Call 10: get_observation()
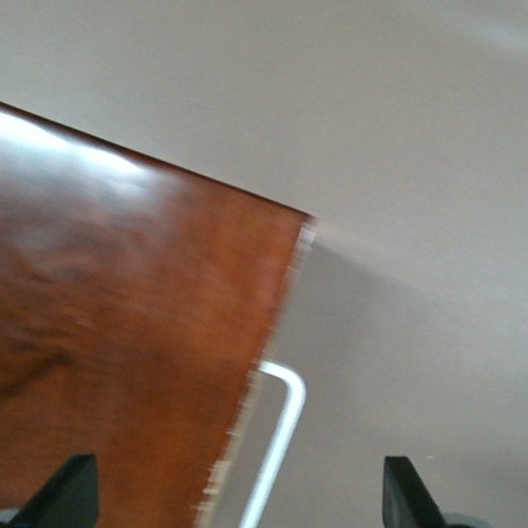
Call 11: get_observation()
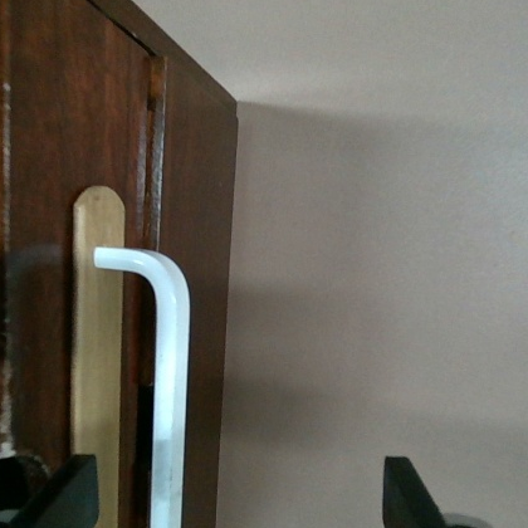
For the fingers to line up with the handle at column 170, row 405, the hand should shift 0.9 inches to the left.
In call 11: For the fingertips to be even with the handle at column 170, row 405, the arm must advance 0.2 inches.
